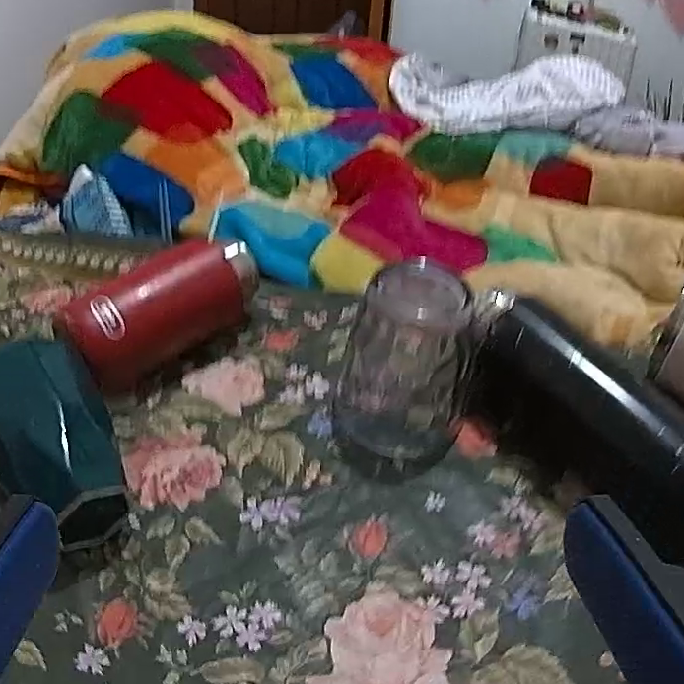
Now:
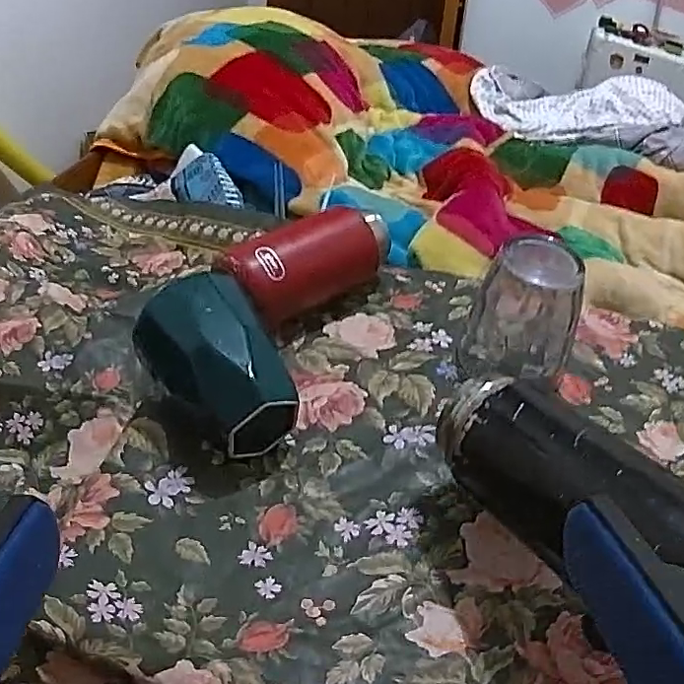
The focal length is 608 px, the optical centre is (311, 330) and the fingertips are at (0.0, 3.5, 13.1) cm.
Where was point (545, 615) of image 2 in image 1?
out of view
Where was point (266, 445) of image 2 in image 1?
[106, 530]
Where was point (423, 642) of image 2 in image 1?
out of view
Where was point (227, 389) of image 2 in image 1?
[43, 478]
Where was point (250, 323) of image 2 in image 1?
[72, 398]
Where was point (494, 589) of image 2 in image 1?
out of view
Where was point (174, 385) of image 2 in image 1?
out of view
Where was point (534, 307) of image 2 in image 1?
[414, 348]
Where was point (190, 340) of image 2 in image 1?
[2, 424]
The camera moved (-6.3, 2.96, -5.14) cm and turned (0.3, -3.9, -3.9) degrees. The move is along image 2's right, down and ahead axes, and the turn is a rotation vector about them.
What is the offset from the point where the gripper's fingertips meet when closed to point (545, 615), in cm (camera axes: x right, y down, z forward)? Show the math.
Match in image 1: out of view, so can't triangulate
Estimated depth: about 25.5 cm
Right of the camera: about 11.3 cm
Down from the camera: about 13.8 cm
Offset = (right, down, depth) - fingertips = (11.3, 13.8, 25.5) - (0.0, 3.5, 13.1) = (11.3, 10.3, 12.4) cm
Would the fingertips close on that exact spot? no
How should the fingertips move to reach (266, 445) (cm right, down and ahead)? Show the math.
Match in image 1: (106, 530)
Lens distortion: too large to triangulate
Estimated depth: about 32.3 cm
Right of the camera = (x - centre x) * depth / focal length = (266 - 311) * 32.3 / 608 = -2.4 cm
Down from the camera = (y - centre y) * depth / focal length = (445 - 330) * 32.3 / 608 = 6.1 cm
Offset = (right, down, depth) - fingertips = (-2.4, 6.1, 32.3) - (0.0, 3.5, 13.1) = (-2.4, 2.6, 19.2) cm
Would the fingertips close on that exact spot? no
